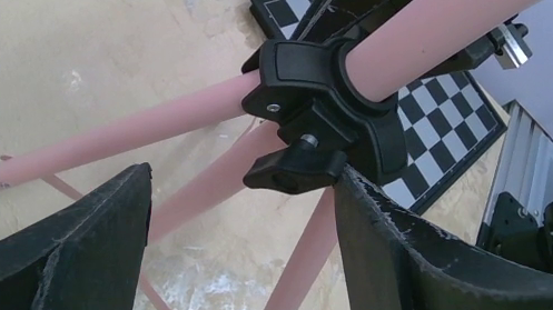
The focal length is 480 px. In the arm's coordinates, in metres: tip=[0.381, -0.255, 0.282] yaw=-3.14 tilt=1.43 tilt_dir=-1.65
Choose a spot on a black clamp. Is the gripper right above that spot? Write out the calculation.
Black clamp: at (339, 129)
Spot straight below the gripper: (76, 303)
Error right in the image ≈ 0.024 m
Error up in the image ≈ 0.012 m
Image right, in the arm's axes = (cos(yaw), sin(yaw)) = (cos(-3.14), sin(-3.14)) = (-1.000, -0.002)
Image up, in the arm's axes = (-sin(yaw), cos(yaw)) = (0.002, -1.000)
Move = error right * image right + error up * image up = 0.024 * (-1.000, -0.002) + 0.012 * (0.002, -1.000) = (-0.024, -0.012) m
Goal = tip + move = (0.381, -0.255) + (-0.024, -0.012) = (0.357, -0.267) m
Length of the move = sqrt((-0.024)^2 + (-0.012)^2) = 0.027 m
Lined up (within 0.02 m)? 0.027 >= 0.02, so no
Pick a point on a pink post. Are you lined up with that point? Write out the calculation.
Pink post: at (316, 243)
Spot straight below the gripper: (76, 303)
Error right in the image ≈ 0.047 m
Error up in the image ≈ -0.009 m (as if seen from straight overhead; perspective puts the point's pixel above the landing spot)
Image right, in the arm's axes = (cos(yaw), sin(yaw)) = (cos(-3.14), sin(-3.14)) = (-1.000, -0.002)
Image up, in the arm's axes = (-sin(yaw), cos(yaw)) = (0.002, -1.000)
Move = error right * image right + error up * image up = 0.047 * (-1.000, -0.002) + (-0.009) * (0.002, -1.000) = (-0.047, 0.009) m
Goal = tip + move = (0.381, -0.255) + (-0.047, 0.009) = (0.334, -0.246) m
Length of the move = sqrt((-0.047)^2 + 0.009^2) = 0.048 m
Lined up (within 0.02 m)? 0.048 >= 0.02, so no
